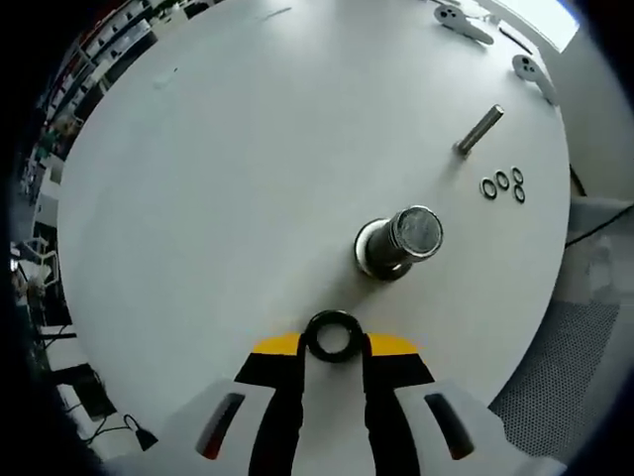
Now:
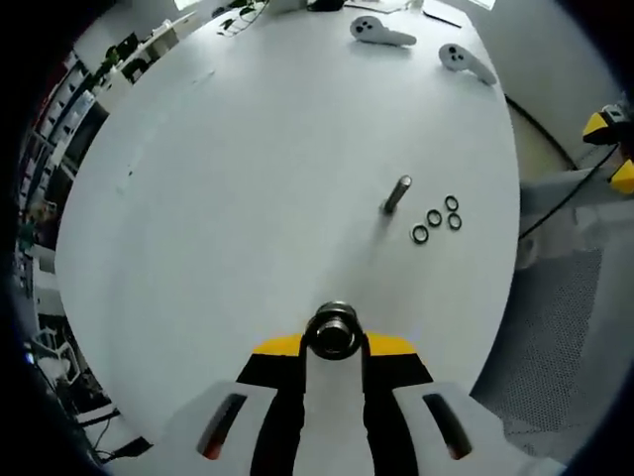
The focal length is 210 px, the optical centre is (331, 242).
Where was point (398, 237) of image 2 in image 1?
[465, 185]
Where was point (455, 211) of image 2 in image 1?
[520, 184]
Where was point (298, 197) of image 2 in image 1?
[367, 110]
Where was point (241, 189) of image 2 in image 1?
[303, 90]
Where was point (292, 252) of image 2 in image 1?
[348, 156]
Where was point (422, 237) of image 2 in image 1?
[491, 193]
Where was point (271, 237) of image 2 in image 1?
[326, 136]
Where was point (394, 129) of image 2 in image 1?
[469, 96]
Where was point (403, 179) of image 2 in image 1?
[496, 107]
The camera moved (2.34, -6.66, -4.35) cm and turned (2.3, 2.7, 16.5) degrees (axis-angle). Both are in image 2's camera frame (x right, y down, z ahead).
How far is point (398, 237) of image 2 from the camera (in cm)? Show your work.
Match in image 1: (465, 185)
Lens distortion: too large to triangulate
Estimated depth ≈ 19.2 cm
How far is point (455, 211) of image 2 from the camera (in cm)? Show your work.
Match in image 1: (520, 184)
Lens distortion: too large to triangulate
Estimated depth ≈ 19.5 cm
